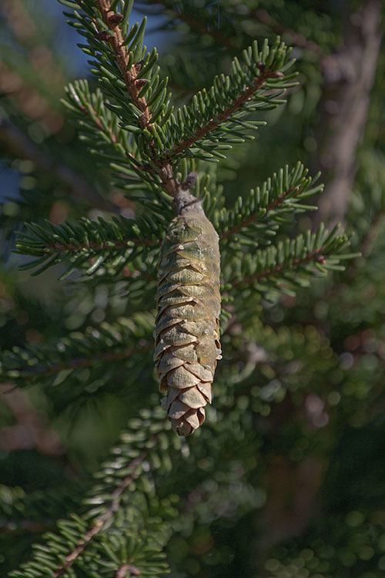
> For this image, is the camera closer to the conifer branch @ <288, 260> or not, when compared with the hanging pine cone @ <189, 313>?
no
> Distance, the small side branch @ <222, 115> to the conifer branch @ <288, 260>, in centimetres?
Best guess: 10.8 centimetres.
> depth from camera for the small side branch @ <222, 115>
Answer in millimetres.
Its depth is about 360 millimetres.
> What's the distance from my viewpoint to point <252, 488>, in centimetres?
57.5 centimetres or so.
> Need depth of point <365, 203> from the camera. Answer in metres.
It's roughly 0.568 metres from the lens.
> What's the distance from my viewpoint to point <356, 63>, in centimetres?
Close to 58.3 centimetres.
